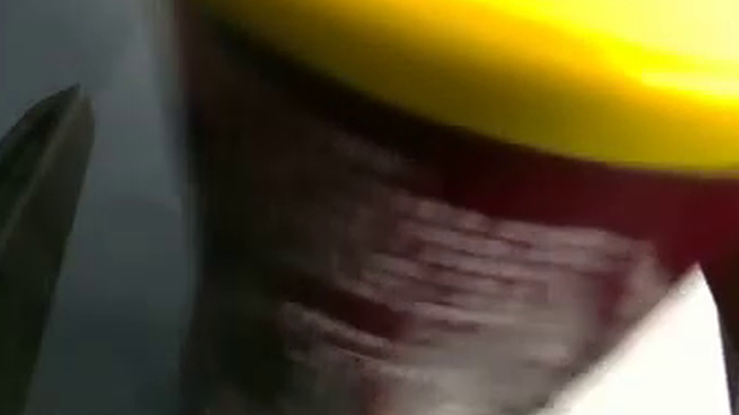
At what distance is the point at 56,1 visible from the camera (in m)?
0.300

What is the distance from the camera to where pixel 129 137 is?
26.6 cm

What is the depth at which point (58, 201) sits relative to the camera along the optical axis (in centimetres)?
10.4

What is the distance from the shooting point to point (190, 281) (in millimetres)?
241

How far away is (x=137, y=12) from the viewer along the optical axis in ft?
0.993

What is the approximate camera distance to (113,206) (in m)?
0.250

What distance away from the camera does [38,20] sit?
29.2cm
